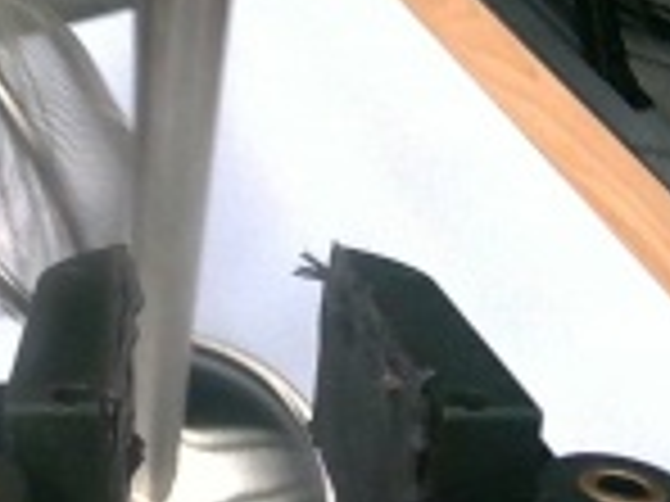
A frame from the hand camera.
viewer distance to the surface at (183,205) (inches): 8.9
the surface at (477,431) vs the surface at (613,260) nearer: surface at (477,431)
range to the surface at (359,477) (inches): 3.6
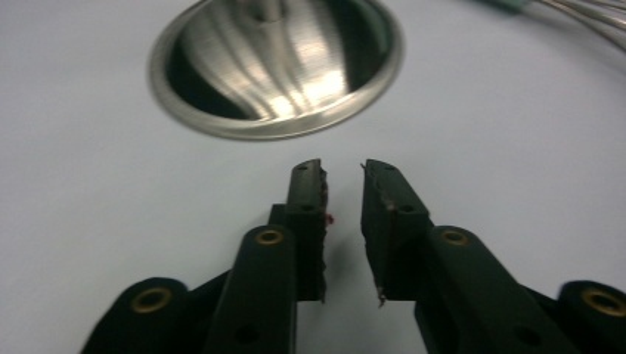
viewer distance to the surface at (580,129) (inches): 5.6
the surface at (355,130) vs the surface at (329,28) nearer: surface at (355,130)
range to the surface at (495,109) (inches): 6.0
